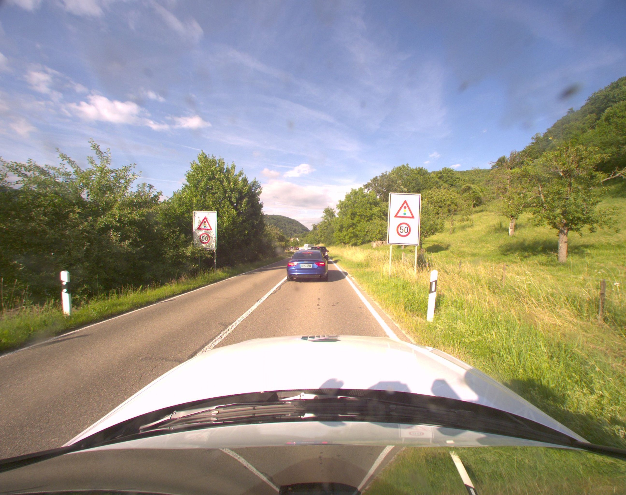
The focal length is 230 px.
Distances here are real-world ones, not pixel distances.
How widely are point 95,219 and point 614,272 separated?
19.2 m

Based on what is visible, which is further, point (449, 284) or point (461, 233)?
point (461, 233)

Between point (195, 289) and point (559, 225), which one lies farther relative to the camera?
point (559, 225)

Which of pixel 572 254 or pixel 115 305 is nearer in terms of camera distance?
pixel 115 305

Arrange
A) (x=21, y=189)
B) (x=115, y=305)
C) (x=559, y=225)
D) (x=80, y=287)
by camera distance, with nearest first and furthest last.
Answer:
(x=115, y=305) → (x=80, y=287) → (x=21, y=189) → (x=559, y=225)

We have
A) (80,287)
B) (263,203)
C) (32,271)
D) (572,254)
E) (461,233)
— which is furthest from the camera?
(461,233)

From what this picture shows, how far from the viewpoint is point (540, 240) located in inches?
611

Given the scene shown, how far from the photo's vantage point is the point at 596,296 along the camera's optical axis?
458cm

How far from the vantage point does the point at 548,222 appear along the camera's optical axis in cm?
1085

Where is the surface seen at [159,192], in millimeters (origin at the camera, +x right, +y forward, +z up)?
(-8051, 11904, 2676)

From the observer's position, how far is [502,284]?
7.05 metres

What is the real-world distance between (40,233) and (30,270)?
157 centimetres

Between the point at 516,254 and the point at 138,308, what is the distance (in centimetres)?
1905

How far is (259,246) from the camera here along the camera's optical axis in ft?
84.4

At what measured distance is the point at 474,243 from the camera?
70.9 feet

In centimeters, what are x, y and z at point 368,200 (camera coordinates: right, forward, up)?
(1031, 4707, 900)

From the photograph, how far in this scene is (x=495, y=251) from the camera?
16371mm

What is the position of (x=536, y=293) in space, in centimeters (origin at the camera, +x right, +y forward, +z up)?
(533, 571, -113)

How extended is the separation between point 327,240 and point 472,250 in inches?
2196

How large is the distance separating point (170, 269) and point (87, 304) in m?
4.44

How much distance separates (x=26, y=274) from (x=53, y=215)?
3.22 m

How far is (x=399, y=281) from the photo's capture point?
7850 millimetres

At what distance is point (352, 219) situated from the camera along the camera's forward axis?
4757 centimetres
